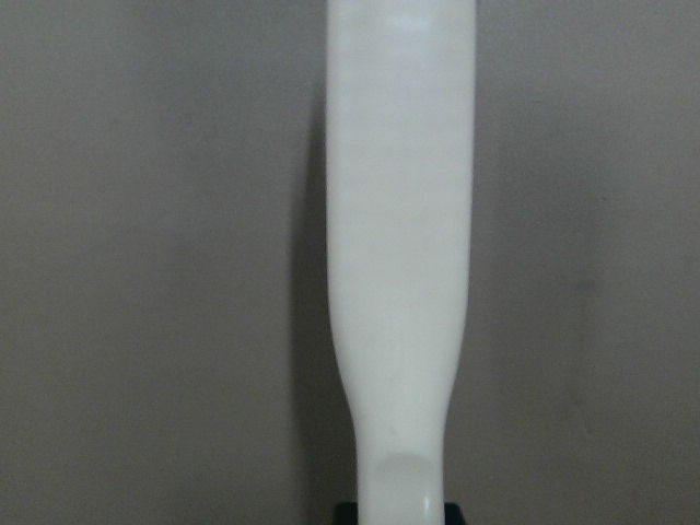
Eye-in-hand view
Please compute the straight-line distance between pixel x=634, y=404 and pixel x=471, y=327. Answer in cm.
I get 8.7 centimetres.
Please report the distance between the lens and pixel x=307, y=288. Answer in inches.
The camera is 9.8 inches from pixel x=307, y=288.
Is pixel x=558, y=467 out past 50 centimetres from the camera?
no
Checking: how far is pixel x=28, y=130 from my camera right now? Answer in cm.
Approximately 25.2 centimetres.
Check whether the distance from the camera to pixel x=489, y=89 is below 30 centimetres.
yes
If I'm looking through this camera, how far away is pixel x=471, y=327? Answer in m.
0.247 metres from the camera.
